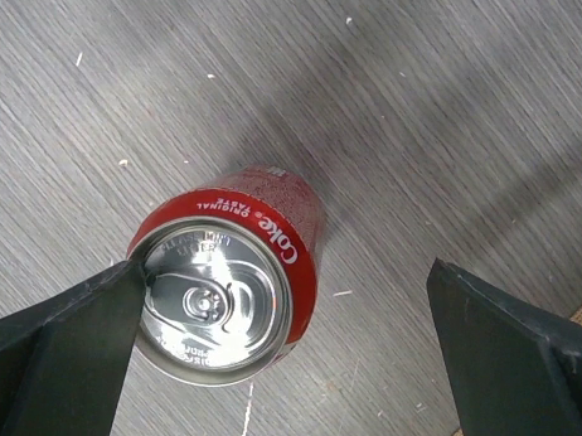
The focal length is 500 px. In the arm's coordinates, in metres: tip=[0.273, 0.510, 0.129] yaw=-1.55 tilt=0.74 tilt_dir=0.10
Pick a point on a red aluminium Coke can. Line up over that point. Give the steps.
Red aluminium Coke can: at (229, 251)
Spot straight below the gripper: (284, 271)
Gap right in the image: about -0.016 m
Gap up in the image: about 0.007 m
Image right, in the arm's axes = (cos(yaw), sin(yaw)) = (cos(-1.55), sin(-1.55)) = (0.021, -1.000)
Image up, in the arm's axes = (-sin(yaw), cos(yaw)) = (1.000, 0.021)
Move = gap right * image right + gap up * image up = -0.016 * (0.021, -1.000) + 0.007 * (1.000, 0.021) = (0.007, 0.016) m
New position = tip + move = (0.273, 0.510) + (0.007, 0.016) = (0.280, 0.526) m
Distance to move = sqrt(0.007^2 + 0.016^2) = 0.017 m
Lined up to begin with (within 0.02 m)? 0.017 < 0.02, so yes
